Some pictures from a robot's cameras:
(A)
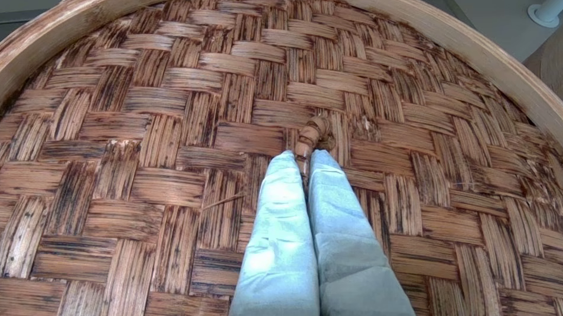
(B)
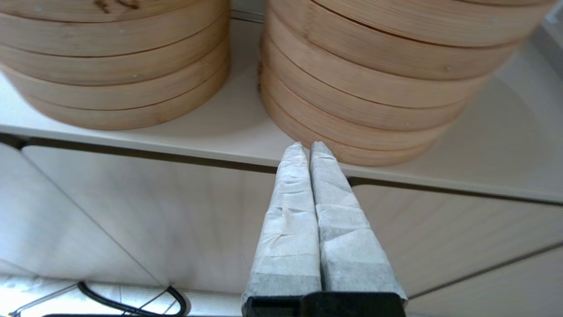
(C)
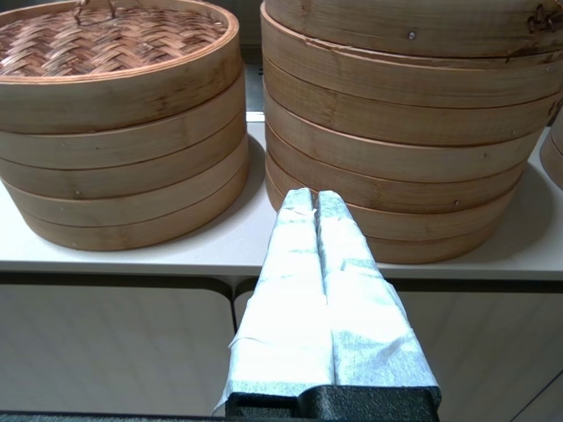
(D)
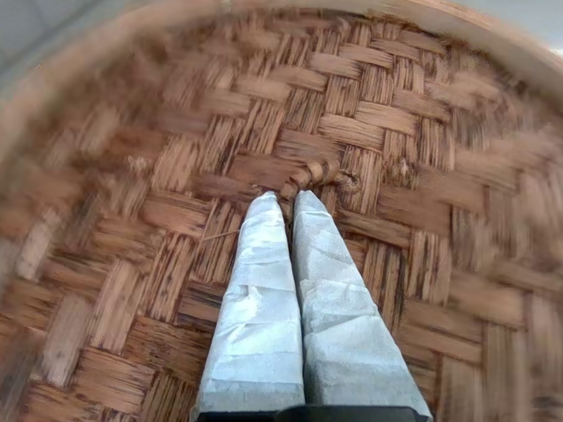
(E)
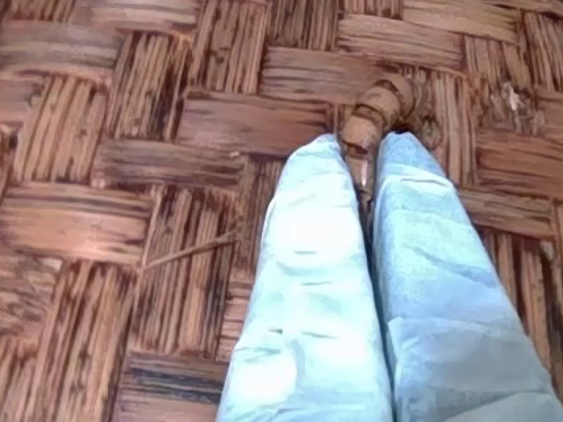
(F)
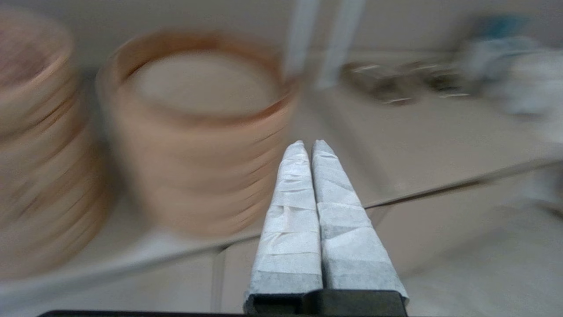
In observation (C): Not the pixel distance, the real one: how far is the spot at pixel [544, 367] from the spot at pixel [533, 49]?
17.4 inches
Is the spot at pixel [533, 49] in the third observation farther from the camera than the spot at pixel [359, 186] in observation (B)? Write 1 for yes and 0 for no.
0
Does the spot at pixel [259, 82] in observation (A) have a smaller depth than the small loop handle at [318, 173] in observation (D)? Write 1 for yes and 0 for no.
0
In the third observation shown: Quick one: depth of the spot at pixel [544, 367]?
19.7 inches
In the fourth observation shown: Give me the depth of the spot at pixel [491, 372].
4.7 inches
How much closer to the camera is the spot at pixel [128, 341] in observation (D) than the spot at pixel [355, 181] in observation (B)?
9.1 inches
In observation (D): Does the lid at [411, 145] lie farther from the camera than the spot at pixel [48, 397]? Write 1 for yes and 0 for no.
1
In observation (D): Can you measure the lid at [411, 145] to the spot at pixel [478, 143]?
1.1 inches
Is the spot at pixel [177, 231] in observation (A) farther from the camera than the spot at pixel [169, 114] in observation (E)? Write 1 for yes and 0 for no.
0
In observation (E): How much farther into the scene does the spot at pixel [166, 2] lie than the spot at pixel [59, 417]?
1.8 inches
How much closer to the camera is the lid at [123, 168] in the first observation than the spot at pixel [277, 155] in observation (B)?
7.0 inches
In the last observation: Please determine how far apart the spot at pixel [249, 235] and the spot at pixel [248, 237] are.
0.2 inches
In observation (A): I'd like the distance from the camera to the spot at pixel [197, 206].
5.4 inches
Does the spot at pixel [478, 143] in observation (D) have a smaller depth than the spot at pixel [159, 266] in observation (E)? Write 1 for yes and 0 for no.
0
